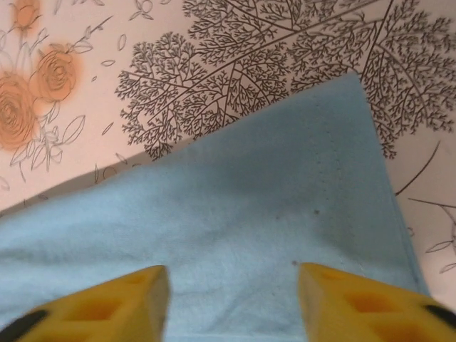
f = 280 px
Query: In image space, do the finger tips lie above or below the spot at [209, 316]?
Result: Above.
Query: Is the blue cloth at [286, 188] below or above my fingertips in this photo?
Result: Above.
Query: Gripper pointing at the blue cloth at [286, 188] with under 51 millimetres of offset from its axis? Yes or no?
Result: Yes.
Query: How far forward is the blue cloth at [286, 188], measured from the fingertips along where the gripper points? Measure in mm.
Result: 29 millimetres.
